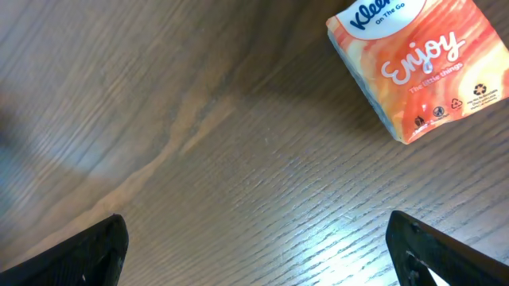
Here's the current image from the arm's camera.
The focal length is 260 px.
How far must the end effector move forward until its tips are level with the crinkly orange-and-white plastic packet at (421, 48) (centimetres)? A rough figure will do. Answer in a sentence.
The axial distance from the jaws to the crinkly orange-and-white plastic packet at (421, 48) is 5 cm.
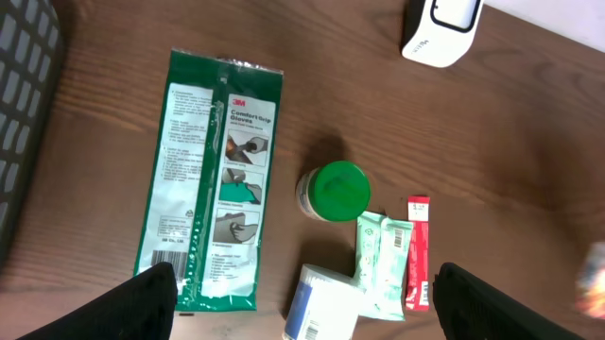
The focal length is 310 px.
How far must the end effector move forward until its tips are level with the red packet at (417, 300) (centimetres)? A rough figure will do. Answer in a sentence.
The axial distance from the jaws to the red packet at (417, 300) is 23 cm.
